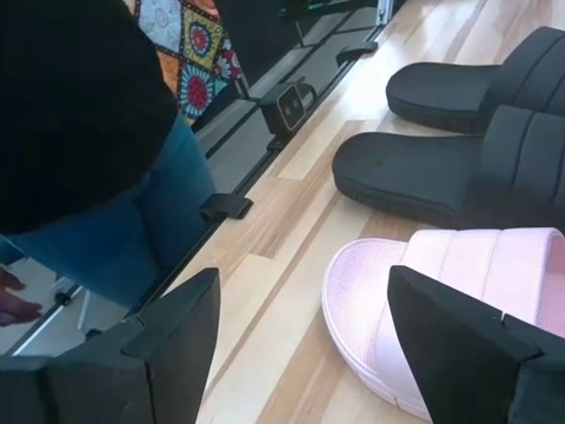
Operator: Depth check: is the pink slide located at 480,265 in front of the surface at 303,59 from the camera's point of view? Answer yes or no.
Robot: yes
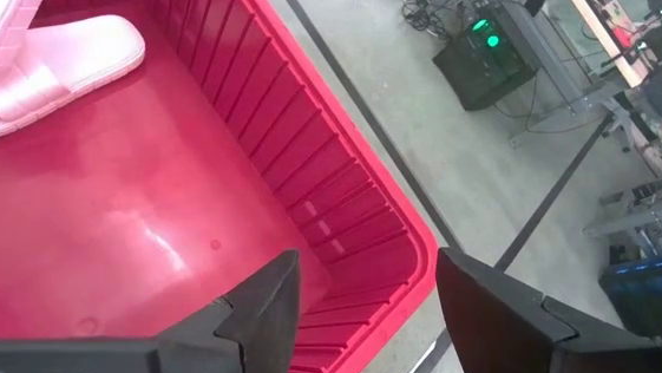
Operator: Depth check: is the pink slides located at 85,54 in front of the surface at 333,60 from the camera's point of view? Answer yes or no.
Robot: yes
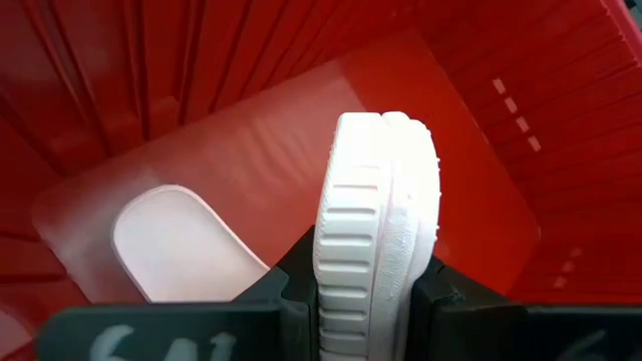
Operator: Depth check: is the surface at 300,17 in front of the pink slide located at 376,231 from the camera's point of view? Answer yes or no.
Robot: no
